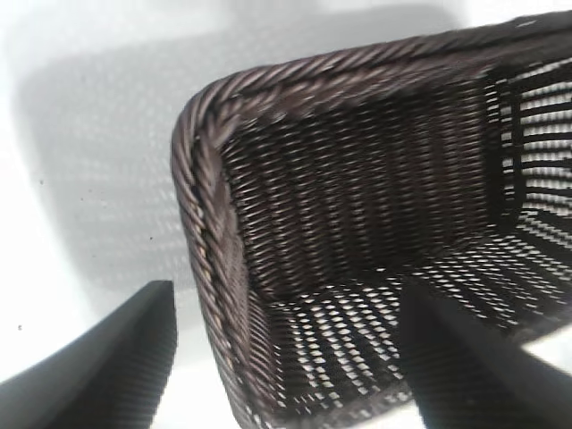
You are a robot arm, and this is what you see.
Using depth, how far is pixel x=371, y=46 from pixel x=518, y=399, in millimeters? Best guess: 158mm.
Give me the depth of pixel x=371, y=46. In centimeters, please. Its depth is about 19.5cm.
